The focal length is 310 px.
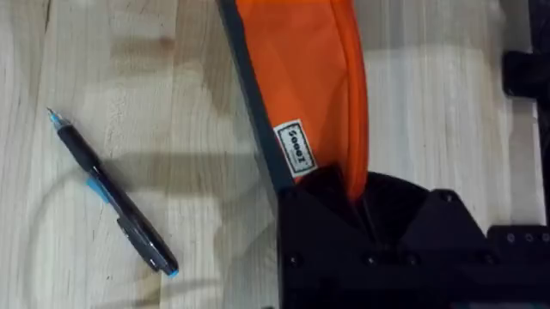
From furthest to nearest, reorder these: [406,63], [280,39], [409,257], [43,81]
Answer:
1. [406,63]
2. [43,81]
3. [280,39]
4. [409,257]

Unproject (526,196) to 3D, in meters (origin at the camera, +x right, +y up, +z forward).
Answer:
(0.249, -0.037, 0.307)

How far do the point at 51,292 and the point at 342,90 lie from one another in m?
0.233

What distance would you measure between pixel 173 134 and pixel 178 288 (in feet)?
0.378

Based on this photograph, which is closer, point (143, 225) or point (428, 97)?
point (143, 225)

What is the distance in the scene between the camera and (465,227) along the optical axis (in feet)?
0.427

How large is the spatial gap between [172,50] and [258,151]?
106 mm

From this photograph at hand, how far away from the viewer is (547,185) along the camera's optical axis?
0.314 meters

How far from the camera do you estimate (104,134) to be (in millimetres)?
232

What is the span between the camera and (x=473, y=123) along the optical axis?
0.304 metres

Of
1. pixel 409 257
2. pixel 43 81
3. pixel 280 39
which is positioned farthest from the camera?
pixel 43 81

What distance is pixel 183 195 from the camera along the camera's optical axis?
0.238 meters

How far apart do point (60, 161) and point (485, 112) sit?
0.375 metres

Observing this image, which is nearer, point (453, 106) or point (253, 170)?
point (253, 170)

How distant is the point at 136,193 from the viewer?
0.232 m

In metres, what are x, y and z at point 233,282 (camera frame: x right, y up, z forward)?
(-0.030, -0.095, 0.238)

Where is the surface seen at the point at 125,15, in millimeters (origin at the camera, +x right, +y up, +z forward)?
(-115, 112, 246)

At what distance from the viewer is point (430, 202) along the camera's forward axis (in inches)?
5.72

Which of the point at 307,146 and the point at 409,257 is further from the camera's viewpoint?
the point at 307,146

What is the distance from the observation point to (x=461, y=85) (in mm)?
307

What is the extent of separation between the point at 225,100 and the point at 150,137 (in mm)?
65

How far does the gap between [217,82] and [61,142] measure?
12.2 cm

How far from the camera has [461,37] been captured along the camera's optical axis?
0.314 metres
